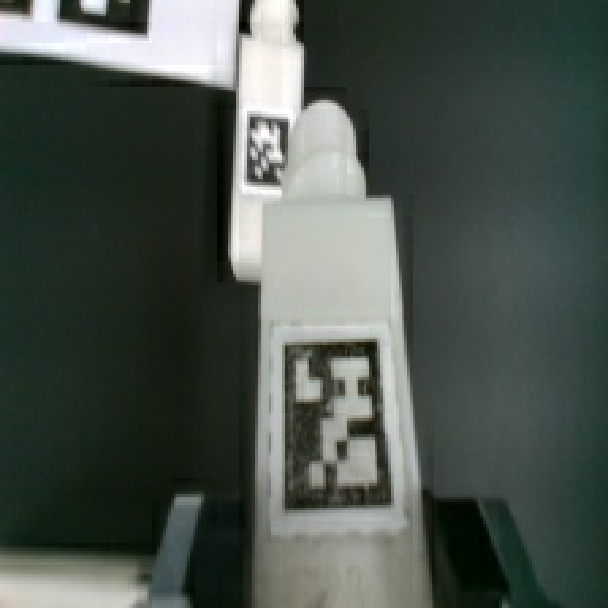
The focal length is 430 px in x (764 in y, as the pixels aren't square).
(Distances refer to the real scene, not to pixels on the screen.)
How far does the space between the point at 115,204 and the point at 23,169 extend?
47 millimetres

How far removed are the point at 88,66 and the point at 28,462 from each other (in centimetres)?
11.6

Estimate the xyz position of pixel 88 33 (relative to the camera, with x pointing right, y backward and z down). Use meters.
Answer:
(-0.116, -0.226, -0.078)

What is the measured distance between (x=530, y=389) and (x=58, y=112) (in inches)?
10.24

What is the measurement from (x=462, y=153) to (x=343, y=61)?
7.2cm

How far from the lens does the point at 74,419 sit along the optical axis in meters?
0.209

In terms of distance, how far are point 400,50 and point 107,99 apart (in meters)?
0.158

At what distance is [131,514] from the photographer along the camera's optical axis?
207 mm

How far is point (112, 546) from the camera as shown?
206mm

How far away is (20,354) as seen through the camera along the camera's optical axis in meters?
0.210

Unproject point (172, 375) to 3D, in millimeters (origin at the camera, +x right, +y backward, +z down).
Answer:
(-68, -214, 22)

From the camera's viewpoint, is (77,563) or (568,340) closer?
(77,563)

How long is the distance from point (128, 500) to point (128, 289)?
0.192 feet

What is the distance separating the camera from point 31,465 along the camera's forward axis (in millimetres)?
206

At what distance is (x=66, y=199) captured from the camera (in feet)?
0.717

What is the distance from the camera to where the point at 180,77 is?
0.750 feet

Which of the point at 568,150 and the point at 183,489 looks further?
the point at 568,150

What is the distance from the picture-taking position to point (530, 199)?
0.238 meters

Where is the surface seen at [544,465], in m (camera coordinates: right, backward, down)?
(0.123, -0.225, 0.049)

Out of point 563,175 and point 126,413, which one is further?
point 563,175

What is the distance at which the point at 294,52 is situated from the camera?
0.203 metres
